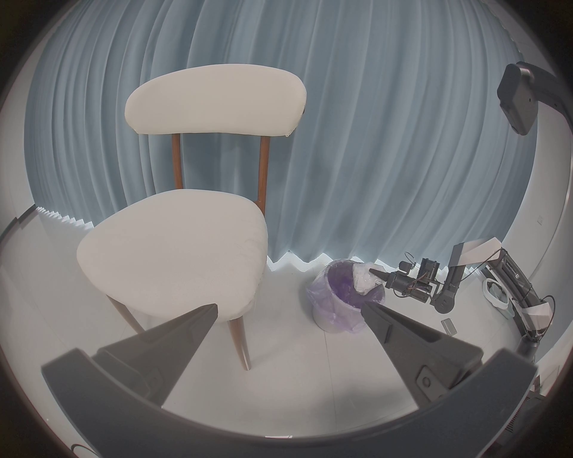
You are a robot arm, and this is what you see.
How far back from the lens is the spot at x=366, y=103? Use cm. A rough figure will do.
45cm
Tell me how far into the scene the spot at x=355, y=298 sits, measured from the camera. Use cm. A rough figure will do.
61cm
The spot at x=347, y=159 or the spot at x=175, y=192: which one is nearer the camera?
The spot at x=175, y=192
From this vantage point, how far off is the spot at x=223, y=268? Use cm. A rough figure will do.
22cm
